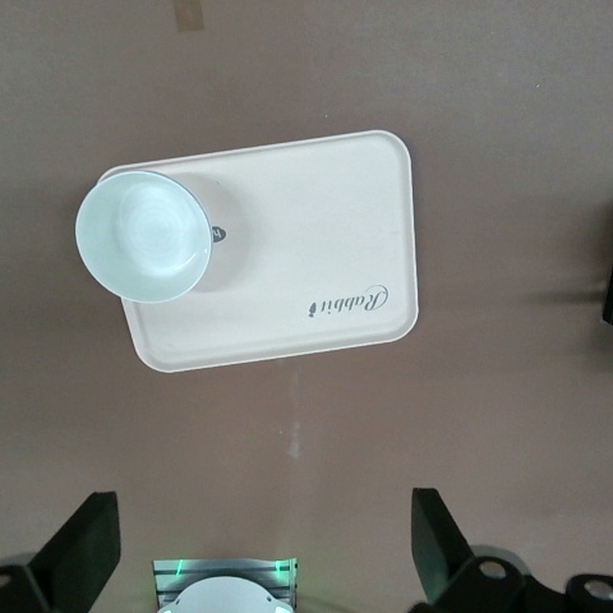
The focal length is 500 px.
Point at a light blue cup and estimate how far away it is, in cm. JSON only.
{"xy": [143, 229], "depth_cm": 47.6}
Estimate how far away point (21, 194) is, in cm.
47.7
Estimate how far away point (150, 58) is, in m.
0.440
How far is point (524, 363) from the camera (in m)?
0.571
